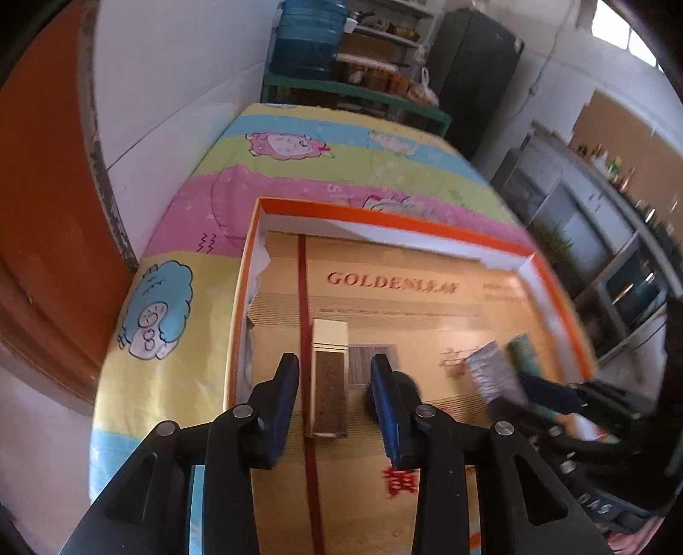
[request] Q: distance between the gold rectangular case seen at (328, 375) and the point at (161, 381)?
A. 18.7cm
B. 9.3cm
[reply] B.
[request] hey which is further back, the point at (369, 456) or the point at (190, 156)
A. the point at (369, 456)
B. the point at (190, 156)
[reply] B.
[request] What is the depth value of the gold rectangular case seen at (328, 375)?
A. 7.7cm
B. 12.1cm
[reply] B.
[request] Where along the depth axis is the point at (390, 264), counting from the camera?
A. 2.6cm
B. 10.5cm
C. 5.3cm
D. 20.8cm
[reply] D.
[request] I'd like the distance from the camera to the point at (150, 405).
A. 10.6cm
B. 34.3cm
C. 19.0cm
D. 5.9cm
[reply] A.
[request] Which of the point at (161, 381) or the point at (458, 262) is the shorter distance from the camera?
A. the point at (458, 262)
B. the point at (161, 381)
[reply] B.
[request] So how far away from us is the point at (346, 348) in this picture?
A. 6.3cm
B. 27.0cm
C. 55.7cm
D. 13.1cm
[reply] D.
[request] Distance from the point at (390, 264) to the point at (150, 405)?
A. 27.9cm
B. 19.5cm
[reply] B.
